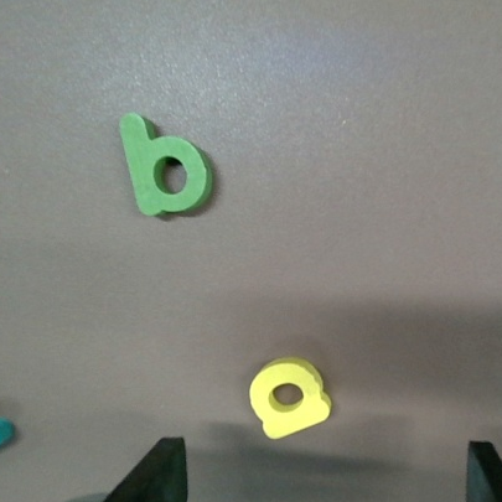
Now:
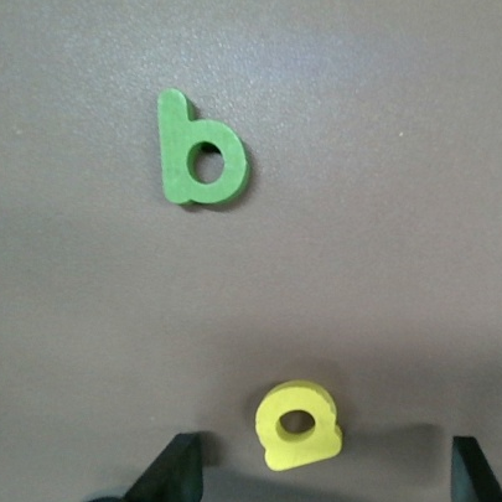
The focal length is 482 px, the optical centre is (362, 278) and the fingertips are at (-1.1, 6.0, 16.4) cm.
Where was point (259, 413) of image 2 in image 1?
[252, 390]
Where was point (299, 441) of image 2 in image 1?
[292, 410]
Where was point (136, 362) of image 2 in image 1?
[140, 359]
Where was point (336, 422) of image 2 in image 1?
[322, 390]
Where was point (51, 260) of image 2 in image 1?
[53, 280]
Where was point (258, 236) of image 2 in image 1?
[229, 233]
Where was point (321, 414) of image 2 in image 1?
[307, 385]
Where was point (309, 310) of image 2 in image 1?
[285, 294]
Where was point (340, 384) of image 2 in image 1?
[322, 356]
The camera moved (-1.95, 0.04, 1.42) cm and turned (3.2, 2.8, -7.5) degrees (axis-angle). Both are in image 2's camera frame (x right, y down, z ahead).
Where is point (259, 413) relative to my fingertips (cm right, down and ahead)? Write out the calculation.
Same point in image 1: (252, 390)
Lens distortion: small
With the camera's turn undone = (252, 390) rotated by (-3.2, -2.8, 7.5) degrees = (209, 403)
Shift in x = 209 - 259 = -50 px
Pixels from centre = 209 - 362 = -153 px
Depth = (focal length * move right - pixels from centre * move ahead) / shift = (482 * (-1.95) - (-153) * 1.42) / (-50) = (-939.9 - (-217.26)) / (-50) = -722.64 / (-50) = 14.5 cm
Right of the camera = (x - centre x) * depth / focal length = (259 - 362) * 14.5 / 482 = -3.1 cm
Down from the camera = (y - centre y) * depth / focal length = (413 - 278) * 14.5 / 482 = 4.1 cm
Offset = (right, down, depth) - fingertips = (-3.1, 4.1, 14.5) - (-1.1, 6.0, 16.4) = (-2.0, -1.9, -1.9) cm
If I closed now, would that point be between the fingertips? no
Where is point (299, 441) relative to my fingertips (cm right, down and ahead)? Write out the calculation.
Same point in image 1: (292, 410)
Lens distortion: small
With the camera's turn undone = (292, 410) rotated by (-3.2, -2.8, 7.5) degrees = (248, 429)
Shift in x = 248 - 299 = -51 px
Pixels from centre = 248 - 362 = -114 px
Depth = (focal length * move right - pixels from centre * move ahead) / shift = (482 * (-1.95) - (-114) * 1.42) / (-51) = (-939.9 - (-161.88)) / (-51) = -778.02 / (-51) = 15.3 cm
Right of the camera = (x - centre x) * depth / focal length = (299 - 362) * 15.3 / 482 = -2.0 cm
Down from the camera = (y - centre y) * depth / focal length = (441 - 278) * 15.3 / 482 = 5.2 cm
Offset = (right, down, depth) - fingertips = (-2.0, 5.2, 15.3) - (-1.1, 6.0, 16.4) = (-0.9, -0.8, -1.1) cm
If I closed now, would that point be between the fingertips? yes
